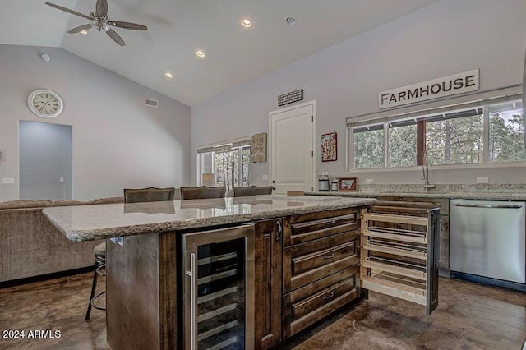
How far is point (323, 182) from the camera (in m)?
4.457
